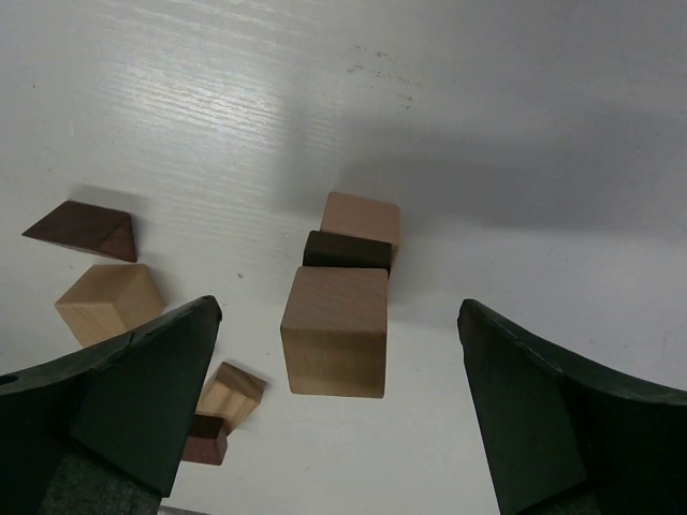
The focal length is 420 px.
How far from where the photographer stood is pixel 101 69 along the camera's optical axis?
0.15 m

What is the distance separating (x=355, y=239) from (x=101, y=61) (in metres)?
0.11

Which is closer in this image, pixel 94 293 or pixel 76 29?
pixel 76 29

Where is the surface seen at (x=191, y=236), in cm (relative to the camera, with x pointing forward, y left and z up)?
(19.4, 7.4, 0.9)

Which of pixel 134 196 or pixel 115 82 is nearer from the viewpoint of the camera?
pixel 115 82

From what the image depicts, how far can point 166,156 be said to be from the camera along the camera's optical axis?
0.17m

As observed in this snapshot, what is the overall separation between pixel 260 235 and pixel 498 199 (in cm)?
10.4

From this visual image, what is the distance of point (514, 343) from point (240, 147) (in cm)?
12.4

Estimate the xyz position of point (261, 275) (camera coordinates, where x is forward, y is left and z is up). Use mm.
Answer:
(204, 44, -10)

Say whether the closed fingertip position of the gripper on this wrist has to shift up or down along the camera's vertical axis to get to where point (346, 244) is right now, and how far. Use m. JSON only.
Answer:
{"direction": "up", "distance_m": 0.022}

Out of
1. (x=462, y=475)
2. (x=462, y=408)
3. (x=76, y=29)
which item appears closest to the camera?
(x=76, y=29)

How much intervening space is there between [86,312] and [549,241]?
0.21 meters

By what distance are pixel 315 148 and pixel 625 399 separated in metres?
0.13

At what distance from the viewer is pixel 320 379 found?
0.13 metres

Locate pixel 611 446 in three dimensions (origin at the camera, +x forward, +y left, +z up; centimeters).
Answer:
(6.1, -3.8, -2.8)

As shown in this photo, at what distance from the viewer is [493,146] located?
0.520 ft

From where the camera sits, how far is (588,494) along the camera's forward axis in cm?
7.0

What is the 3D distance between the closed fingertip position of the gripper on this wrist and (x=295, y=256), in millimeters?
54

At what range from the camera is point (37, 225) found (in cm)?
17.2

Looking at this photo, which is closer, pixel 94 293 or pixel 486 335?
pixel 486 335

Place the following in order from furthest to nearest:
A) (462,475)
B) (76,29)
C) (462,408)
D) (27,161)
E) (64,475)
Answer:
(462,475) → (462,408) → (27,161) → (76,29) → (64,475)

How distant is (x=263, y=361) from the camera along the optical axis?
24.1 cm

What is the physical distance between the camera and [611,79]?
5.59 inches

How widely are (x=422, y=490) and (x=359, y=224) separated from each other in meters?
0.25

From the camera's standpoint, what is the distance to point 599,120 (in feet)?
0.49

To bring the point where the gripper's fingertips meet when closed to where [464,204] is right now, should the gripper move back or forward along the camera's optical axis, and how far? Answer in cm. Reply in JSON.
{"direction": "forward", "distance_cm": 2.4}

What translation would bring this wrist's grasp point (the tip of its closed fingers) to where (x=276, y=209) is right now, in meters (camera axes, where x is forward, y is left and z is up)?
(0.033, 0.027, 0.038)
